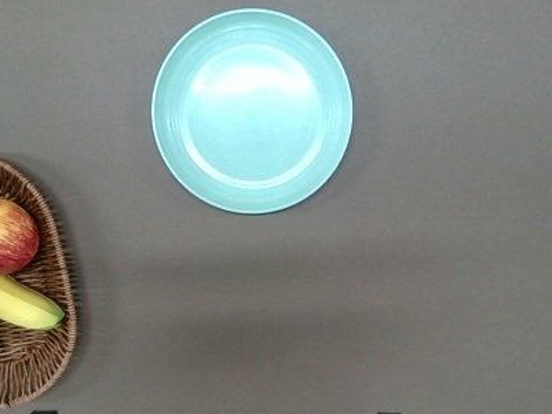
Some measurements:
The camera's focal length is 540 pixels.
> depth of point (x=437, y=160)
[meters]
0.555 meters.
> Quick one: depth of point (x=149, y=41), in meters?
0.539 meters.
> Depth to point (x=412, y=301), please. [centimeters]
57.1 centimeters.
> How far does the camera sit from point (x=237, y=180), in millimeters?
549 millimeters.
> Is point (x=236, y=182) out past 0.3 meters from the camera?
Yes.
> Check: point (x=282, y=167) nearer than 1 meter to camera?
Yes.
